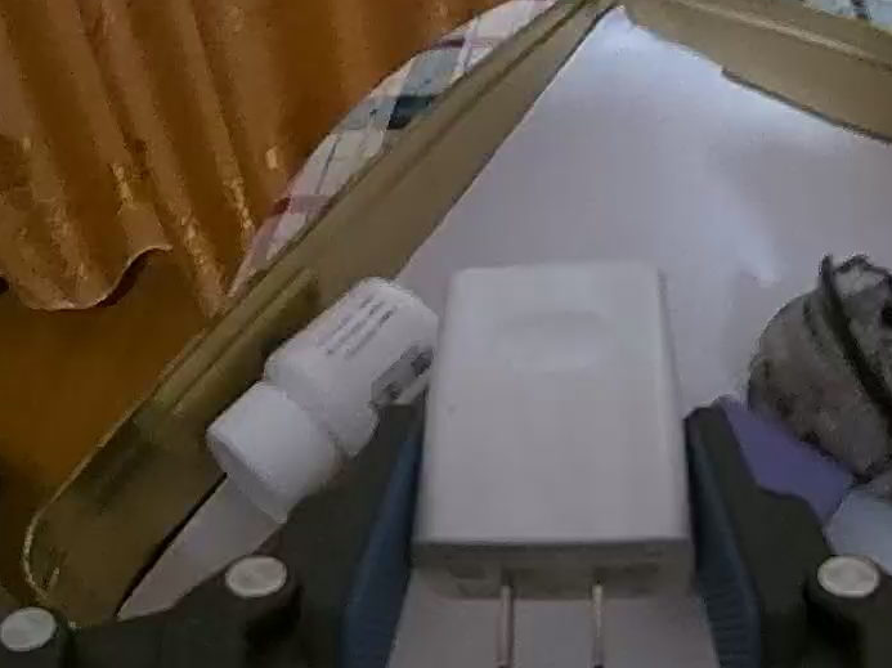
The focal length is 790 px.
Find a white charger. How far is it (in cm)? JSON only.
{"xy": [551, 433], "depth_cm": 10.9}
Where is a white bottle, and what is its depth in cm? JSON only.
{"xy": [326, 394], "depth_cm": 16.0}
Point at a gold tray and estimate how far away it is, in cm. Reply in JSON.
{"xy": [175, 388], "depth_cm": 15.1}
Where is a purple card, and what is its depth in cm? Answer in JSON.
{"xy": [789, 458], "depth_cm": 16.6}
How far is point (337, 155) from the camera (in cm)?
28.4
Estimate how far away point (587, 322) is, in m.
0.123
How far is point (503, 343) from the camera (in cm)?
12.0
